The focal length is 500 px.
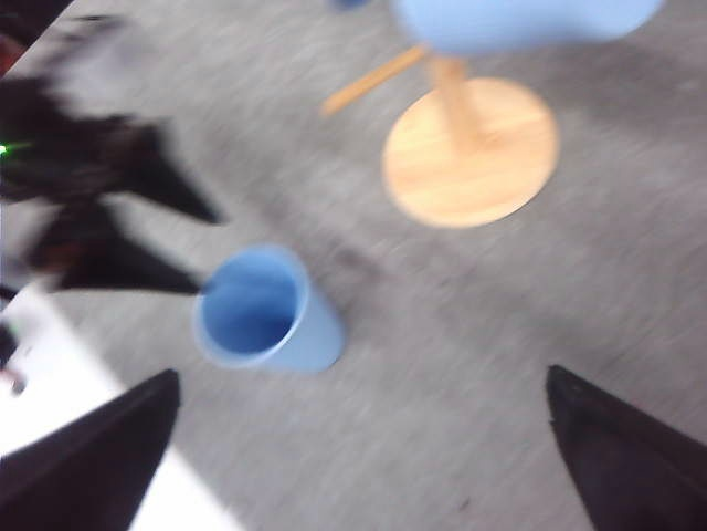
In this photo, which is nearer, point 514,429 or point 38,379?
point 514,429

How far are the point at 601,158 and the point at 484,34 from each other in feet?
0.789

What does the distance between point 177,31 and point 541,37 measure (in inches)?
23.39

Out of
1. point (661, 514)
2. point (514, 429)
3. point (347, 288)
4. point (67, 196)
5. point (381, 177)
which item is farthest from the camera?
point (381, 177)

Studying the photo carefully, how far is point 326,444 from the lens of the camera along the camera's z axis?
15.44 inches

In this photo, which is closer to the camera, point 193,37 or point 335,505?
point 335,505

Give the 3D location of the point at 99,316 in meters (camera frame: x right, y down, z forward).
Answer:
(-0.270, 0.054, 0.515)

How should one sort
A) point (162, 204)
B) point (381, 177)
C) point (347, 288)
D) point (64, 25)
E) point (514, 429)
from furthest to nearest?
point (64, 25), point (381, 177), point (347, 288), point (514, 429), point (162, 204)

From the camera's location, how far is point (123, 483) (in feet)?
0.288

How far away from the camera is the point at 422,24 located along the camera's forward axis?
23.3cm

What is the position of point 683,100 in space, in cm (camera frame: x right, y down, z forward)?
(25.9, -13.3, 40.5)

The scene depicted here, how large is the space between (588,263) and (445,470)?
0.187 metres

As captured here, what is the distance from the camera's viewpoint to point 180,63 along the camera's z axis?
0.631 metres

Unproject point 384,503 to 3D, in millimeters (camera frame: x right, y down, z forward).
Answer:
(16, 173, 362)

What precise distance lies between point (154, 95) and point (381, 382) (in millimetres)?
467

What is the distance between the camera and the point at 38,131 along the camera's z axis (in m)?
0.266

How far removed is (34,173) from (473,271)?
30.4 cm

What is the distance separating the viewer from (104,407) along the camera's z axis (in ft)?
0.320

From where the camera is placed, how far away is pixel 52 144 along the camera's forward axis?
27.0 cm

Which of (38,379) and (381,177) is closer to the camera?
(381,177)

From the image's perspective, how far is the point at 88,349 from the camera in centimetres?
50.4

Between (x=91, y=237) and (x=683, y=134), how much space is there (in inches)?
16.79

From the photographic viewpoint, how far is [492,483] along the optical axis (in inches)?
13.60
